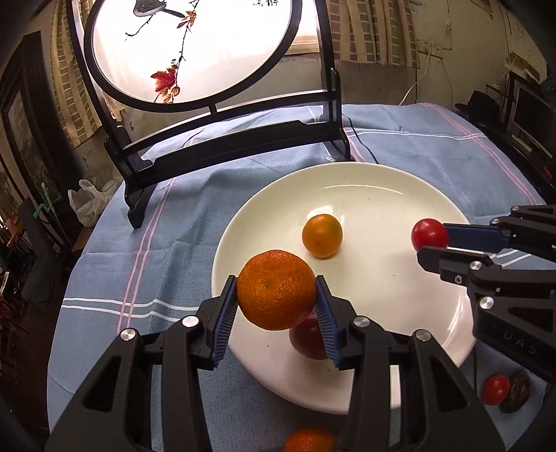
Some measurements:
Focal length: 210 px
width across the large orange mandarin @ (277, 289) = 4 cm
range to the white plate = 23 cm
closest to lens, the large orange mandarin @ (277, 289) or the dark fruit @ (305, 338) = the large orange mandarin
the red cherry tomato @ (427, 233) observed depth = 11 cm
